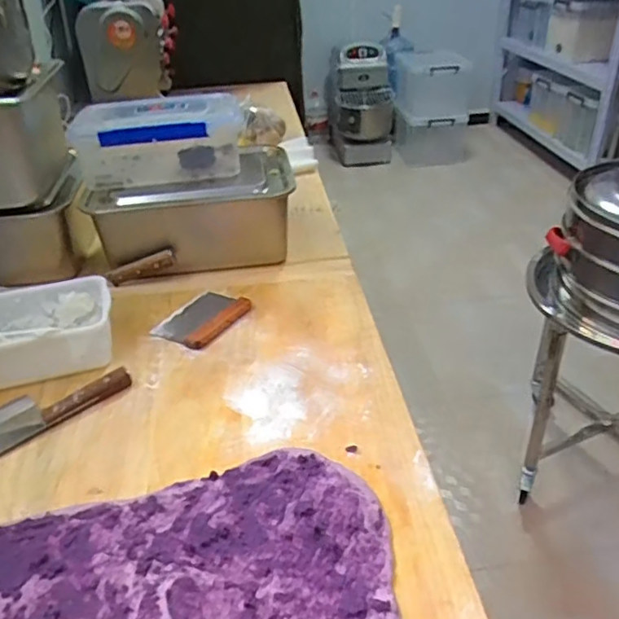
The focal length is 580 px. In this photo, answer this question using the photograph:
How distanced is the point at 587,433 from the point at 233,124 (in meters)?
1.348

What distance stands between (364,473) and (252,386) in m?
0.224

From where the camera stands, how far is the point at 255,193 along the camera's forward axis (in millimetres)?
1068

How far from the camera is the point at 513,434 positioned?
1.941m

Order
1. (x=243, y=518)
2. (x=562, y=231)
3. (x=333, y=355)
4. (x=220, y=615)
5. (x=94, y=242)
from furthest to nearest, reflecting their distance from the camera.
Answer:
(x=562, y=231) > (x=94, y=242) > (x=333, y=355) > (x=243, y=518) > (x=220, y=615)

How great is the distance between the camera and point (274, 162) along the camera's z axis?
1.191m

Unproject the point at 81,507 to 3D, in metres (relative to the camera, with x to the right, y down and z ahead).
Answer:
(-0.261, 0.227, 0.665)

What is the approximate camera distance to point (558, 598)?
4.603ft

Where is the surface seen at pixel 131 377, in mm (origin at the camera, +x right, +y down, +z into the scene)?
(-263, 100, 857)

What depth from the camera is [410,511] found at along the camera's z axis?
2.132ft

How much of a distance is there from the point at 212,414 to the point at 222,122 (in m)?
0.558

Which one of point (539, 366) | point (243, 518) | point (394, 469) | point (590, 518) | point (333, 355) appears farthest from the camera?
point (539, 366)

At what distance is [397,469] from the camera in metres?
0.702

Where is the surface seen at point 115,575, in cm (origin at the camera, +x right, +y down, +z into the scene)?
(-19.7, 27.0, 58.9)

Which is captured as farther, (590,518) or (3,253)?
(590,518)

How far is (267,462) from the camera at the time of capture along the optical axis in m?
0.709

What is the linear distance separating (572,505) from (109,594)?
4.727ft

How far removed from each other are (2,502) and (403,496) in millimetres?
473

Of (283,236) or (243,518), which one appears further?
(283,236)

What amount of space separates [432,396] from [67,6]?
72.01 inches

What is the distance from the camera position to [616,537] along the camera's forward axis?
158.4 centimetres

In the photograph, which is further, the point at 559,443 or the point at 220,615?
the point at 559,443

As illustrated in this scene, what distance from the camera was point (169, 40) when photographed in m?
2.087
